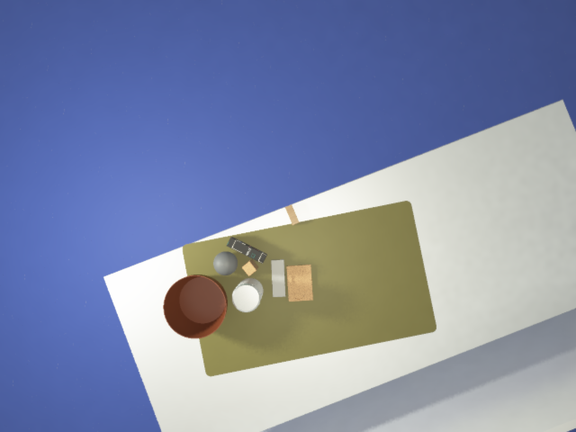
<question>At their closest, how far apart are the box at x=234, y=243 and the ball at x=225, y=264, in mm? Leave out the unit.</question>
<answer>12</answer>
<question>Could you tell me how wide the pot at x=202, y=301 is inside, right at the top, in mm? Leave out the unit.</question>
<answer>161</answer>
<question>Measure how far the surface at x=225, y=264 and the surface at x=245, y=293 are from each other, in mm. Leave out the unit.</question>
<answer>102</answer>
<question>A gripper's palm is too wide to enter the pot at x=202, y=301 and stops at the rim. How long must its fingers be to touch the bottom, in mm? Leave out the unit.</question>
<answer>93</answer>
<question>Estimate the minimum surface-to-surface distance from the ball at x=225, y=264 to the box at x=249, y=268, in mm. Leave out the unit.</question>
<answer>18</answer>
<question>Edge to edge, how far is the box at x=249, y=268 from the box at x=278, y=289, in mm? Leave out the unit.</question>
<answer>37</answer>
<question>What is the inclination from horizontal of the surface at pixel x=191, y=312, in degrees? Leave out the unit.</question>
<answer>1</answer>
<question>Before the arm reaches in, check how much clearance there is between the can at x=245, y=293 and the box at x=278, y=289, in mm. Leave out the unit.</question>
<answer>27</answer>
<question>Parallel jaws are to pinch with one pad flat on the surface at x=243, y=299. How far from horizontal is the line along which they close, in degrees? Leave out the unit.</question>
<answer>90</answer>
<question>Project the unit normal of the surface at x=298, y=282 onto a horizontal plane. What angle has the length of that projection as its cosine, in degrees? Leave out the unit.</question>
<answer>89</answer>
